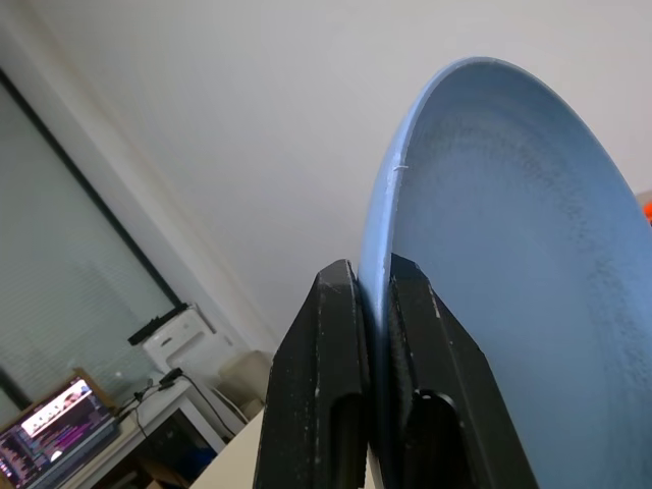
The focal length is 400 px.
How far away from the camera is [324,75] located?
2.606 ft

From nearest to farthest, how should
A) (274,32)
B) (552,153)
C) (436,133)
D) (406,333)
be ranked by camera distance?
(406,333), (436,133), (552,153), (274,32)

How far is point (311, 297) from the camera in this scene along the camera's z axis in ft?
0.246

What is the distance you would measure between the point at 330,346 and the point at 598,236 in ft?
0.589

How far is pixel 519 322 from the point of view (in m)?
0.152

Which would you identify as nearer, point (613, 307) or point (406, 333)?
point (406, 333)

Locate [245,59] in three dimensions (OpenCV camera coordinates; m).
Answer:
(-0.166, -0.398, 0.862)

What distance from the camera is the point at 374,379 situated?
70 millimetres

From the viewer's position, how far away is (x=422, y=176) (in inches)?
4.88

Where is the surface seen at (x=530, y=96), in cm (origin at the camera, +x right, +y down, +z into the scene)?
(8.4, -5.9, 16.0)

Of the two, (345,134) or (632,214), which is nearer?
(632,214)

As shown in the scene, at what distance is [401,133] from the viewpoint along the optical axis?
0.093 m

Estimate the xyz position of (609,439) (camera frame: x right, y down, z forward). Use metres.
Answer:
(0.111, 0.076, 0.154)

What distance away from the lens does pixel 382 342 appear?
0.235 ft

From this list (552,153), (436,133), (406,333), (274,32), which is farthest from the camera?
(274,32)

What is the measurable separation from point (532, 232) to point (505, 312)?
43mm

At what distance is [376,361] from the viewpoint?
7.1 centimetres

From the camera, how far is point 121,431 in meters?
1.365

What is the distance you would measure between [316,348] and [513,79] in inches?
5.36

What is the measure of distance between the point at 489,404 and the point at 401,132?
0.198 feet

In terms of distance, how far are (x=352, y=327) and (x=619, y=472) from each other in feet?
0.482

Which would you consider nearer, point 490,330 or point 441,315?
point 441,315
